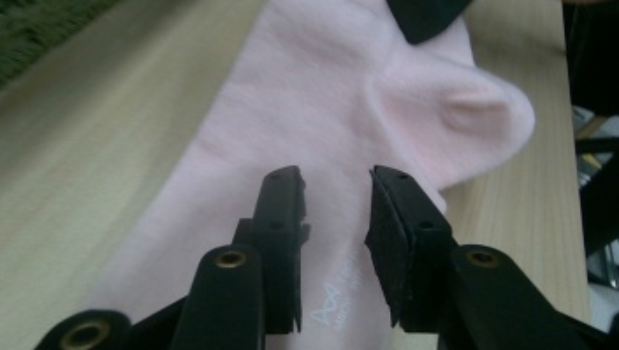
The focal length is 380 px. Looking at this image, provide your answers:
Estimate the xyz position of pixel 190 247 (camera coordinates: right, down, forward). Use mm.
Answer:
(-31, 19, 98)

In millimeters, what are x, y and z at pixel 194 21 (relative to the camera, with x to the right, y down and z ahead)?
(-51, -67, 165)

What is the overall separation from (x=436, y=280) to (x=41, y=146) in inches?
4.73

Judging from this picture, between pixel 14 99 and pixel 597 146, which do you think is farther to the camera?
pixel 597 146

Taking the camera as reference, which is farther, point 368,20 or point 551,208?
point 551,208

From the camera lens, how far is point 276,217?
0.255 ft

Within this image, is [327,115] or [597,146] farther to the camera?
[597,146]

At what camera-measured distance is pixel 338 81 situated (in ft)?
0.42

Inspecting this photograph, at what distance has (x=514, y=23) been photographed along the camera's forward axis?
0.26m

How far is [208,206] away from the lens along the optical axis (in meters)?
0.10

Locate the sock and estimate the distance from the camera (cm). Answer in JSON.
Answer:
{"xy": [322, 76], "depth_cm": 12.1}

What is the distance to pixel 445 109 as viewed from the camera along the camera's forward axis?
117 mm

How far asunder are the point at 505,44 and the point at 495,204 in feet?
0.43

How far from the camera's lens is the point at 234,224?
0.10 metres

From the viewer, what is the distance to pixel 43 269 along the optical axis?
100mm

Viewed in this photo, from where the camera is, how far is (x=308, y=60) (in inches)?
4.55

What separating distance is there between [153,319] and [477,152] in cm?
10.5

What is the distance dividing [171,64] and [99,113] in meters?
0.04
